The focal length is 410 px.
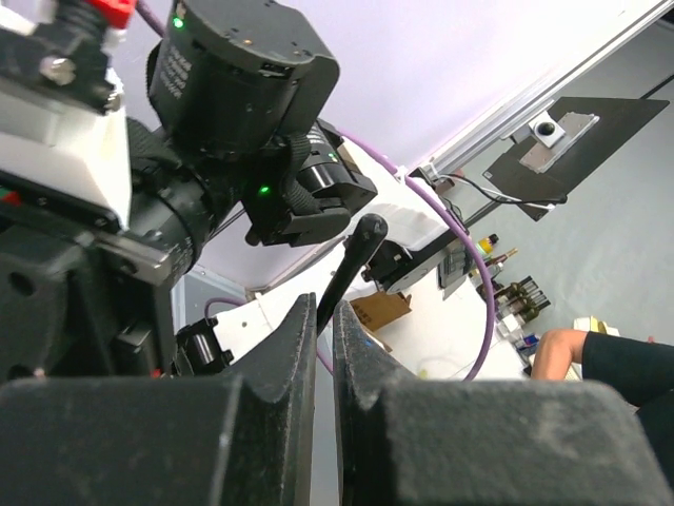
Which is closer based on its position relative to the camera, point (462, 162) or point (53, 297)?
point (53, 297)

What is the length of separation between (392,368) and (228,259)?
0.77 metres

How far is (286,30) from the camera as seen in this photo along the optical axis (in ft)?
0.55

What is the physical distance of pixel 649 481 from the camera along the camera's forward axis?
1.15 inches

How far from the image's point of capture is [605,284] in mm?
2257

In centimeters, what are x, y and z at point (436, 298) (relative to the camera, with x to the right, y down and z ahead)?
(64.8, 25.2, 248.4)

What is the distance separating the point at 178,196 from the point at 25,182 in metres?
0.06

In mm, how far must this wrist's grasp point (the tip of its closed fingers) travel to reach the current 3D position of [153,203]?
83

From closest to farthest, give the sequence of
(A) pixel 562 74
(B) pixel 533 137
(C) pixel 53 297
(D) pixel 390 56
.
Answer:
1. (C) pixel 53 297
2. (D) pixel 390 56
3. (A) pixel 562 74
4. (B) pixel 533 137

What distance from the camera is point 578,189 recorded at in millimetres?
2571

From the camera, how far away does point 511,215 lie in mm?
2737

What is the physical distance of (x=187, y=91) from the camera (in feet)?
0.53

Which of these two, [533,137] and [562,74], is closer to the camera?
[562,74]

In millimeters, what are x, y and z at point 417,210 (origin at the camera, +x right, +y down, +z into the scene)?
(79, -42, 369)

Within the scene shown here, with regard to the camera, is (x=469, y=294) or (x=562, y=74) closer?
(x=562, y=74)

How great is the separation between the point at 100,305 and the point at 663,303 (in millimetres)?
2653

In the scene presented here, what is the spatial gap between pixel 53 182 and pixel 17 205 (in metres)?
0.01

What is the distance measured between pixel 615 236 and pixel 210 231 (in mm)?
2740

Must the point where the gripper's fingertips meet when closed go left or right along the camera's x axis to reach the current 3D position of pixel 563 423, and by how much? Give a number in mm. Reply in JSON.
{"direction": "right", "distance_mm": 20}

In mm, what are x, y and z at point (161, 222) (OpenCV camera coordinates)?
(-68, -14, 167)

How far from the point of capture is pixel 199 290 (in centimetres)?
76.2

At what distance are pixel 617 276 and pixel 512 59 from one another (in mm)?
2087

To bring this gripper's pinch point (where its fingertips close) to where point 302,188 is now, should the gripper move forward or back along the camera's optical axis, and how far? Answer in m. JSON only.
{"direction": "forward", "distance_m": 0.083}

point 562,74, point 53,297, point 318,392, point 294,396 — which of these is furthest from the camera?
point 318,392

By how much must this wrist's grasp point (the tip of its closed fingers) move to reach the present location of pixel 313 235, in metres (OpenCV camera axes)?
(-0.008, -0.031, 0.103)

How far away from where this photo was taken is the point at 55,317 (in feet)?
0.38

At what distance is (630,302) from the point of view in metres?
2.16
